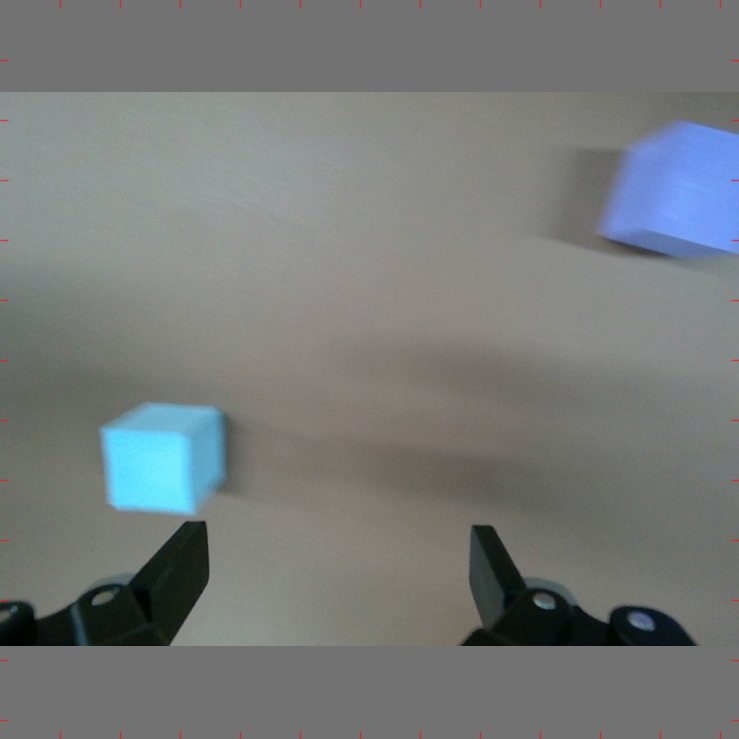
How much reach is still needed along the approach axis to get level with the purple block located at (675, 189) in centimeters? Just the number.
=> 11.0
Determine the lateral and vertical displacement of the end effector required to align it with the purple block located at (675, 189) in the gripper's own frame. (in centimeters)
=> 18.9 right, 15.3 up
